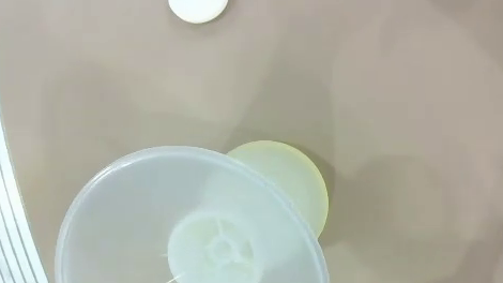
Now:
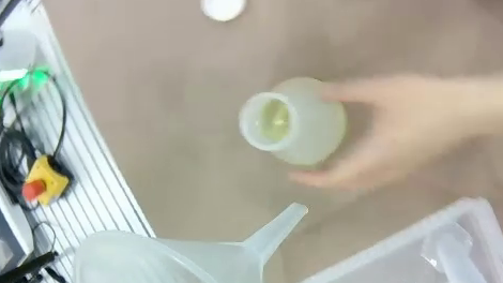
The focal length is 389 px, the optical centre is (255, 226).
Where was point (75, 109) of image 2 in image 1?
[1, 86]
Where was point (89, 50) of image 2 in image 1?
[17, 22]
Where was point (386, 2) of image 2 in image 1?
[426, 56]
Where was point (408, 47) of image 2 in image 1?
[437, 126]
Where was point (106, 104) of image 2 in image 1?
[20, 99]
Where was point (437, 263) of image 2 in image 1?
out of view
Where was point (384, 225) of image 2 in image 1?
out of view
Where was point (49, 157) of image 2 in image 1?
out of view
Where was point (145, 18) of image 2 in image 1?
out of view
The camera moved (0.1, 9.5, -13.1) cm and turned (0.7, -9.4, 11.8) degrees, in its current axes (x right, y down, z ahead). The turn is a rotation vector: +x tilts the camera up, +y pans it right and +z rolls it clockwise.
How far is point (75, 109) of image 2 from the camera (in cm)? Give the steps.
Same point in image 1: (1, 86)
Lens distortion: too large to triangulate
Depth ≈ 72.2 cm
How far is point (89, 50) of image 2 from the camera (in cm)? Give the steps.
Same point in image 1: (17, 22)
Lens distortion: too large to triangulate
Depth ≈ 52.3 cm
